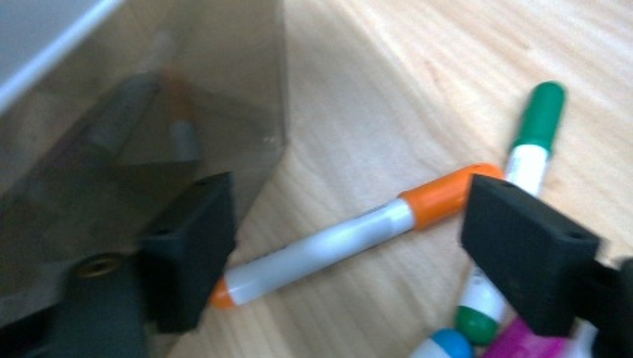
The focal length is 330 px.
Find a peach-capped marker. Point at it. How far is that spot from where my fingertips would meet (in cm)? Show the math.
Where the fingertips would meet: pixel (341, 197), depth ≈ 11.2 cm
Peach-capped marker: pixel (424, 205), depth ≈ 13.7 cm
Ahead = object depth - fingertip depth = 13.7 - 11.2 = 2.5 cm
Right of the fingertips ≈ 3.7 cm
Down from the fingertips ≈ 0.5 cm
Distance = √(ahead² + right² + down²) = √(2.5² + 3.7² + 0.5²) = 4.5 cm
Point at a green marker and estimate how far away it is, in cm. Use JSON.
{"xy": [482, 303], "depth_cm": 11.8}
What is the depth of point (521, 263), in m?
0.07
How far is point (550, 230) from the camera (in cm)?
6.6
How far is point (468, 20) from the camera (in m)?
0.21
